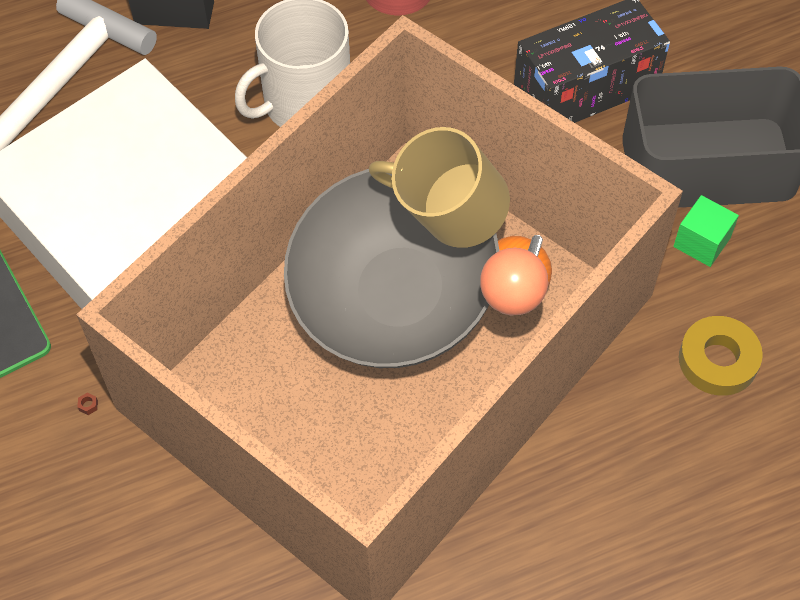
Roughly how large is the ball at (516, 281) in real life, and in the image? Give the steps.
Real span ≈ 5.5 cm
Endpoints: (480, 281), (547, 281)
Apparent span = 547 - 480 = 67 px
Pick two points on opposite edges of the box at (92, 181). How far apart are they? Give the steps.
Real span ≈ 20.5 cm
Endpoints: (25, 244), (185, 97)
Apparent span = √((185 - 25)² + (244 - 97)²) = 217 px
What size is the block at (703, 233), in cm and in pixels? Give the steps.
Real span ≈ 5.5 cm
Endpoints: (691, 256), (719, 205)
Apparent span = √((719 - 691)² + (256 - 205)²) = 58 px
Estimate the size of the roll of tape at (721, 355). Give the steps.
Real span ≈ 7.0 cm
Endpoints: (684, 337), (756, 373)
Apparent span = √((756 - 684)² + (373 - 337)²) = 80 px
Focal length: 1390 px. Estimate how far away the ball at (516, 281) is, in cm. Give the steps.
Distance = focal length × real span / apparent span = 1390 × 5.5 / 67 = 114.1 cm
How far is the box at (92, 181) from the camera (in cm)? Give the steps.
Distance = focal length × real span / apparent span = 1390 × 20.5 / 217 = 131.3 cm
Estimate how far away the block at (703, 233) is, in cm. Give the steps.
Distance = focal length × real span / apparent span = 1390 × 5.5 / 58 = 131.8 cm
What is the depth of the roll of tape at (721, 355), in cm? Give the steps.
Distance = focal length × real span / apparent span = 1390 × 7.0 / 80 = 121.6 cm
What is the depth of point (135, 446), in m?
1.215
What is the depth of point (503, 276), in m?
1.134
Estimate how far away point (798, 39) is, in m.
1.442
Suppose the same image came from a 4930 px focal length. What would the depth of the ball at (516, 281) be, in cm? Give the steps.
Distance = focal length × real span / apparent span = 4930 × 5.5 / 67 = 404.7 cm
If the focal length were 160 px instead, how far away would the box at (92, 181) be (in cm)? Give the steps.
Distance = focal length × real span / apparent span = 160 × 20.5 / 217 = 15.1 cm
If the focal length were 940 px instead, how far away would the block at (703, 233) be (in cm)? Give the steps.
Distance = focal length × real span / apparent span = 940 × 5.5 / 58 = 89.1 cm
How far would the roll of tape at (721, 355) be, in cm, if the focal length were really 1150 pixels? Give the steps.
Distance = focal length × real span / apparent span = 1150 × 7.0 / 80 = 100.6 cm
